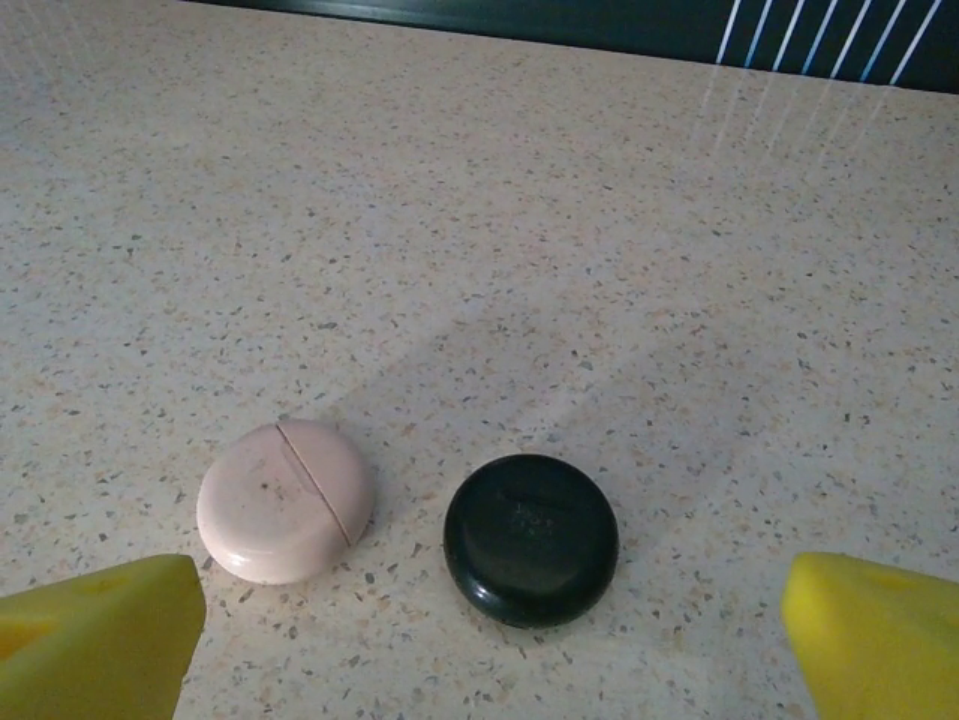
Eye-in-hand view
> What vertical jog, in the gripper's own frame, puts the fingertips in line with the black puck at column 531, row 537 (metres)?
0.038m down
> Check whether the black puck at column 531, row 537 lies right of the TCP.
yes
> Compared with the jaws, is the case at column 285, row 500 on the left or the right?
left
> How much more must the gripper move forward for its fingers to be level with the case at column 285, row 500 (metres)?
~0.060m
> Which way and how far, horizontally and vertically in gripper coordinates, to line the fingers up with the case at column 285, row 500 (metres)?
0.056m left and 0.032m down
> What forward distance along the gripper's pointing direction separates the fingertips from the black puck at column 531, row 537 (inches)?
~2.0in
